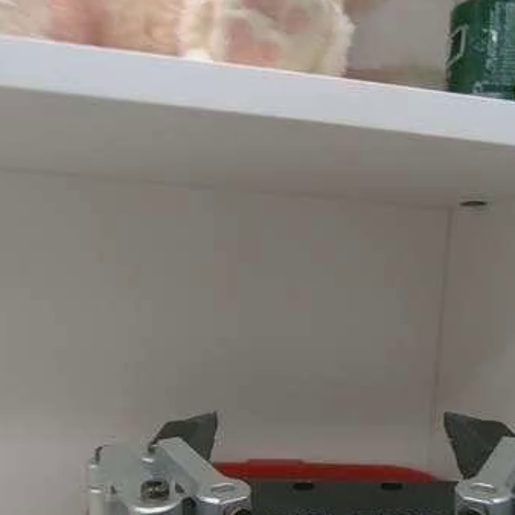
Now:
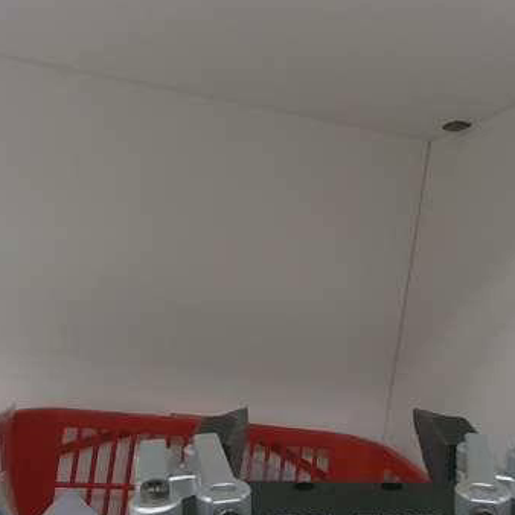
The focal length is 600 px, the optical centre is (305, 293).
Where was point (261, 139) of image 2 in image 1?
[307, 221]
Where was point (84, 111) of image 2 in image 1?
[161, 213]
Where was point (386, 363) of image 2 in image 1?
[426, 401]
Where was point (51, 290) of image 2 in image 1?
[143, 363]
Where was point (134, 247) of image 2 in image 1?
[209, 322]
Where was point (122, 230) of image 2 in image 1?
[198, 309]
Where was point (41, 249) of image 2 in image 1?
[134, 330]
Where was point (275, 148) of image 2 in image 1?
[319, 228]
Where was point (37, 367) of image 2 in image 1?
[136, 429]
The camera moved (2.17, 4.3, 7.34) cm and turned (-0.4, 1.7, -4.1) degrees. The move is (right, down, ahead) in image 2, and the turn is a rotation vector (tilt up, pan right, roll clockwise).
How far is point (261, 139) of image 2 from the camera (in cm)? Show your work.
Same point in image 1: (307, 221)
Lens distortion: small
Without the rotation = (307, 221) rotated by (0.4, -1.7, 4.1) degrees = (295, 216)
Parallax in y = 216 - 139 = 77 px
Pixels from centre = 216 - 293 = -77 px
Depth = (focal length * move down - pixels from centre * move ahead) / parallax = (600 * 4.3 - (-77) * 7.34) / 77 = (2580 - (-565.18)) / 77 = 3145.18 / 77 = 40.8 cm
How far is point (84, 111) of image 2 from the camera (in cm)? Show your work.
Same point in image 1: (161, 213)
Lens distortion: small
Without the rotation = (161, 213) rotated by (0.4, -1.7, 4.1) degrees = (148, 197)
Parallax in y = 197 - 111 = 86 px
Pixels from centre = 197 - 293 = -96 px
Depth = (focal length * move down - pixels from centre * move ahead) / parallax = (600 * 4.3 - (-96) * 7.34) / 86 = (2580 - (-704.64)) / 86 = 3284.64 / 86 = 38.2 cm
